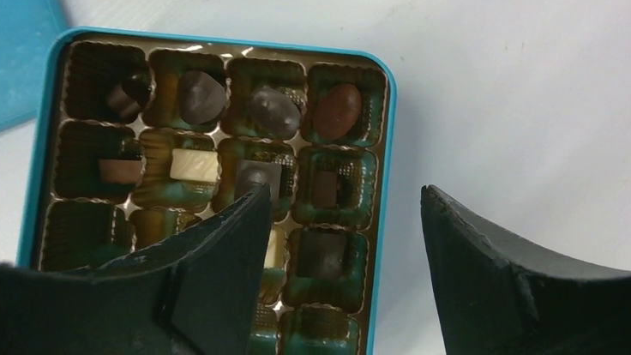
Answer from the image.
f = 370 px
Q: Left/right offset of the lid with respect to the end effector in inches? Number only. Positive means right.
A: -8.5
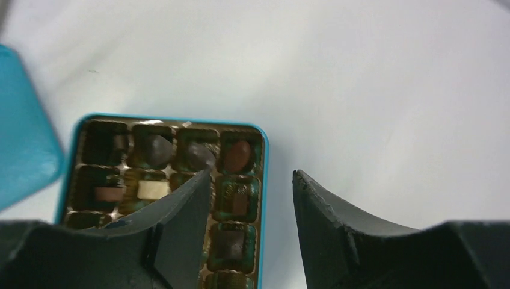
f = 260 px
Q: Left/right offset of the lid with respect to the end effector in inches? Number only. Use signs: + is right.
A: -9.7
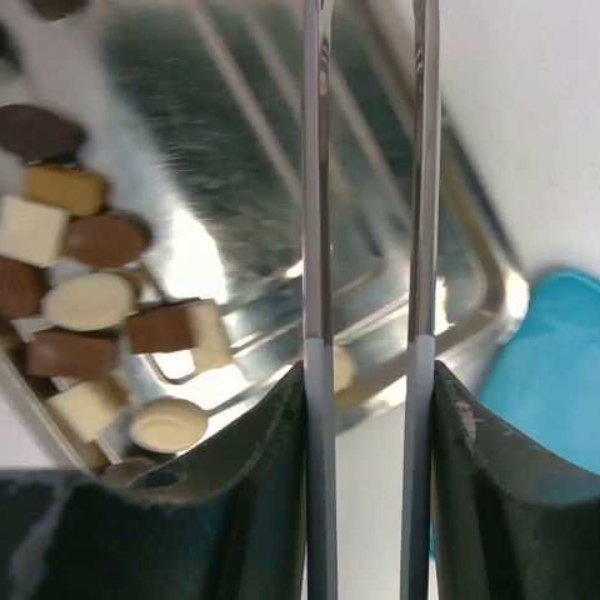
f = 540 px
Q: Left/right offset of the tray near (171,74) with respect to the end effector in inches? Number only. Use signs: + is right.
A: -3.8
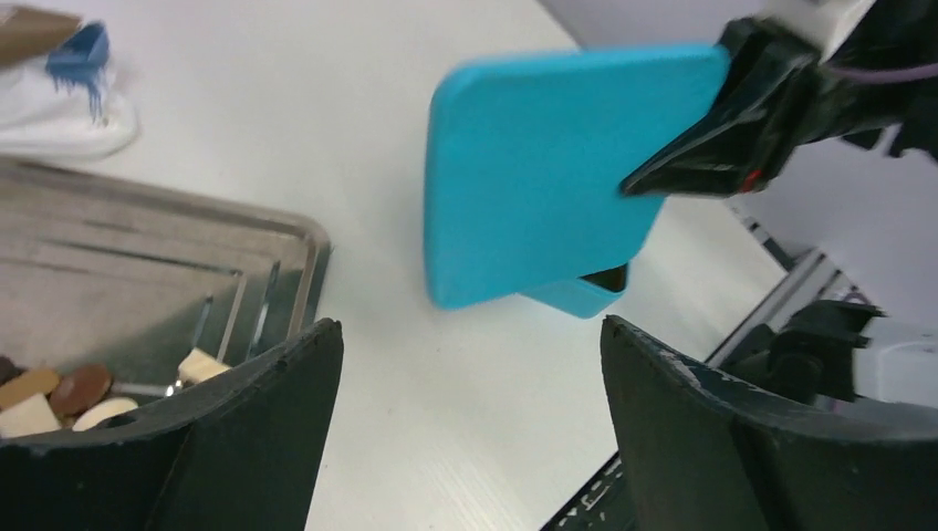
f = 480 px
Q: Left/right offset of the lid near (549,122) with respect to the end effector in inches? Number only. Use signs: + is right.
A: 1.7
